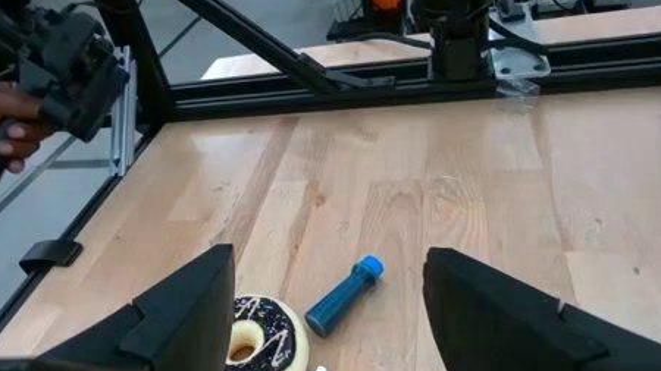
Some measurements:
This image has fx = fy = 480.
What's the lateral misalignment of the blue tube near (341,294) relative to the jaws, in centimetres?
2.9 to the right

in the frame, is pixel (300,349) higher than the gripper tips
no

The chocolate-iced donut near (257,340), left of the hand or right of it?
left

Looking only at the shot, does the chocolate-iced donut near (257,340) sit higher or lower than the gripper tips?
lower

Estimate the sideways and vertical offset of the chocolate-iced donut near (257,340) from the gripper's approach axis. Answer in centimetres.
2.5 to the left; 13.5 down

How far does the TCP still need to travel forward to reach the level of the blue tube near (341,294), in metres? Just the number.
0.171

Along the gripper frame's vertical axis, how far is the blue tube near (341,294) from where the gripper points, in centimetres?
12.4 down

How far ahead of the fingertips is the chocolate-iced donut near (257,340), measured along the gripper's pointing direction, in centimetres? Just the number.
13.8

